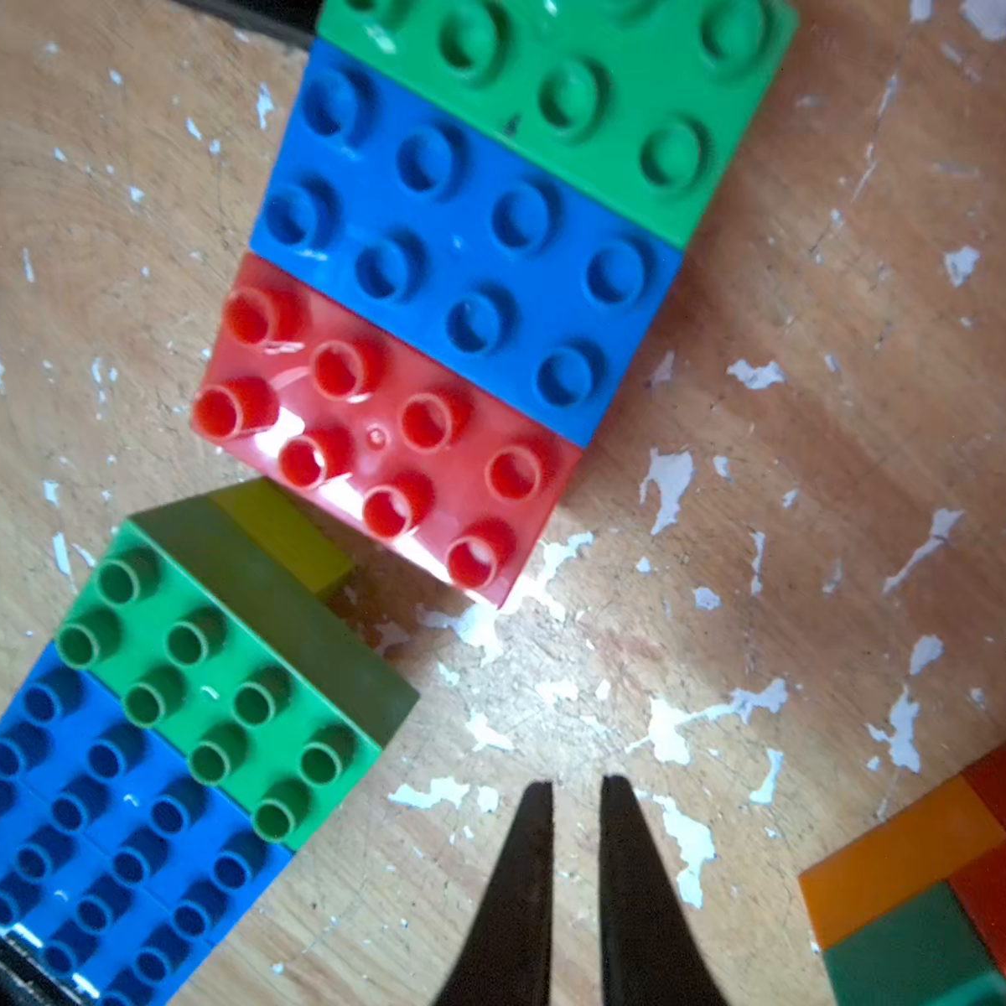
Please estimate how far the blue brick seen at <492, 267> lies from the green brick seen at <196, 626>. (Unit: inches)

~3.2 in

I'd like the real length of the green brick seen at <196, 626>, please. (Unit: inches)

~2.4 in

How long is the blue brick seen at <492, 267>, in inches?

~2.7 in

